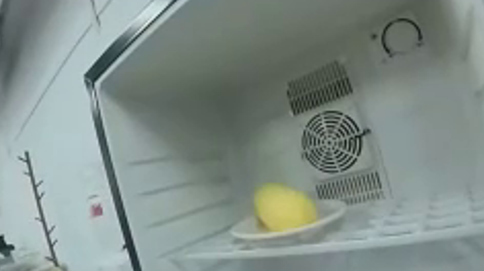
How much is the width of the round fan grille?
=> ~7.7 cm
